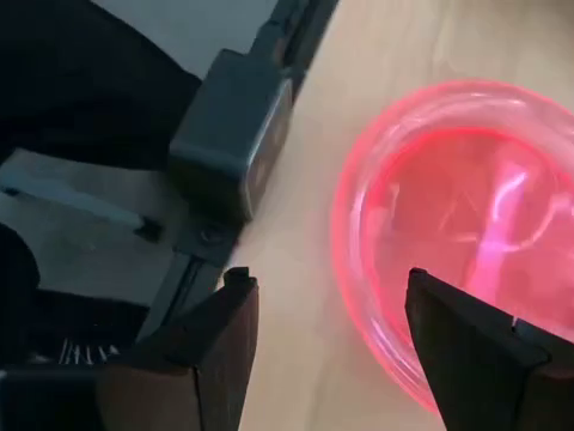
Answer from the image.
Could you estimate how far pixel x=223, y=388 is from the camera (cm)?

7.2

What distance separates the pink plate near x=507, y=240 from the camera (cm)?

17.5

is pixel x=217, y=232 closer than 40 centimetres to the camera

yes

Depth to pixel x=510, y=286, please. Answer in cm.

16.9

